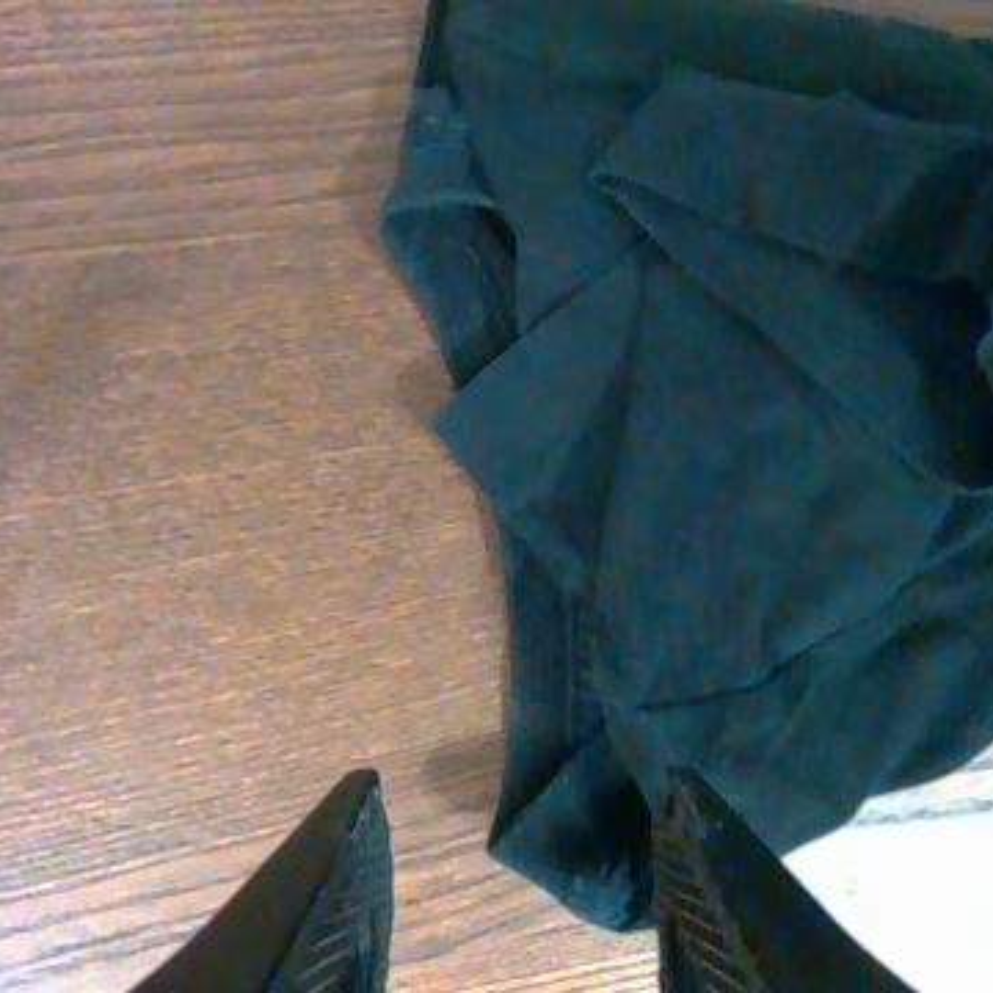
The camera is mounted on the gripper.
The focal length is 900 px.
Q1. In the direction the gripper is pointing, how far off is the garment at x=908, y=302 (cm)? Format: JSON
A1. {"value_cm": 12.8}

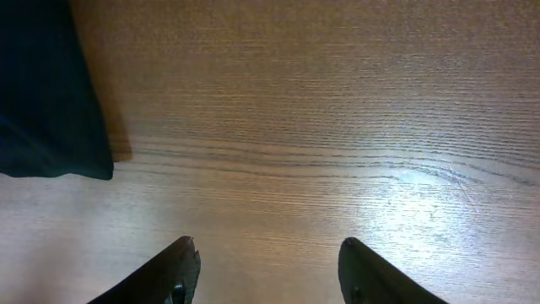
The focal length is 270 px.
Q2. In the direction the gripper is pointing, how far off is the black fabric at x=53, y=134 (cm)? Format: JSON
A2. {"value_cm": 14.3}

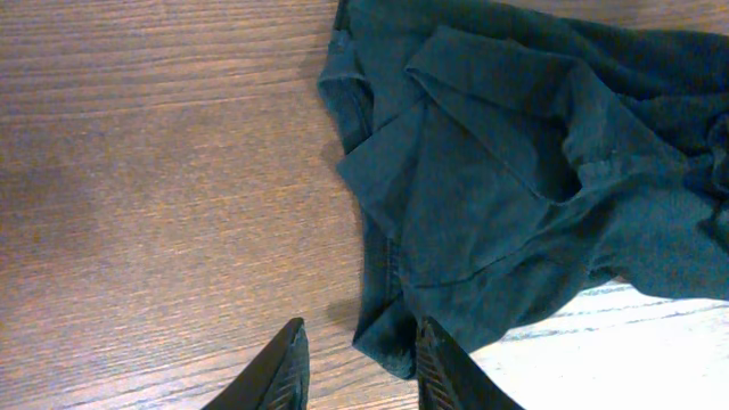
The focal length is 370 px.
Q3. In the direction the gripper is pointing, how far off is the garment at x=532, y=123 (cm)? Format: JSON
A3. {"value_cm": 13.4}

